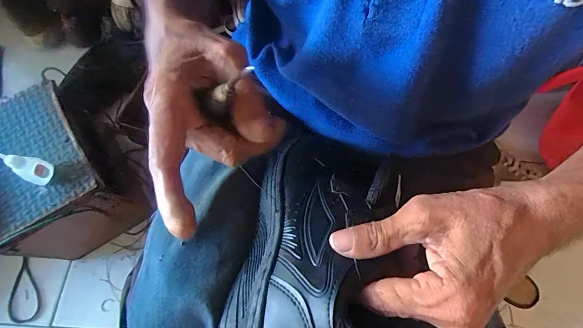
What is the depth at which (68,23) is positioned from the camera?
2.379ft

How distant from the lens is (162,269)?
210mm

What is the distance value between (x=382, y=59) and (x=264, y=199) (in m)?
0.136

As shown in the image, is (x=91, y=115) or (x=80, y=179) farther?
(x=91, y=115)

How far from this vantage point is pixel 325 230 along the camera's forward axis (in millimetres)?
210

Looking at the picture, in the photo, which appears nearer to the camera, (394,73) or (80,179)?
(394,73)

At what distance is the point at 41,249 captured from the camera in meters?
0.517

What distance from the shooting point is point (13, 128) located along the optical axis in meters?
0.495

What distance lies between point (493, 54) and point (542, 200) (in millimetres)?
92

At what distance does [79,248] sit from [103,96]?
0.310m

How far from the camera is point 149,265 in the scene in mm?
221

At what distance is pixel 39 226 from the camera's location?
45.2 centimetres

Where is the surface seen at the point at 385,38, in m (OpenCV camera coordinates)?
(0.061, -0.081, 0.202)

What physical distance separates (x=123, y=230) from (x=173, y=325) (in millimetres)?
501

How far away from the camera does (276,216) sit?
9.06 inches

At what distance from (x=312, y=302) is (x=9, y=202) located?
0.502 m

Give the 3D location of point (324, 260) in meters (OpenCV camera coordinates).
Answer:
(0.020, 0.059, 0.191)

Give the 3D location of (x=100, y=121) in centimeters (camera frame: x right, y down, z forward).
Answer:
(-39.6, -8.8, 65.5)

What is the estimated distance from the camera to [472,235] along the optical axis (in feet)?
0.545

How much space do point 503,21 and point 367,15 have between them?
75 millimetres

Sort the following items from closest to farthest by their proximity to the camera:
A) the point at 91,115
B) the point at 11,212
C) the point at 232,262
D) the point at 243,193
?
the point at 232,262, the point at 243,193, the point at 11,212, the point at 91,115

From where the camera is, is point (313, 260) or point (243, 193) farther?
point (243, 193)

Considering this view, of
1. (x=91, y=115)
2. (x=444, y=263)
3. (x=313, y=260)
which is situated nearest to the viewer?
(x=444, y=263)
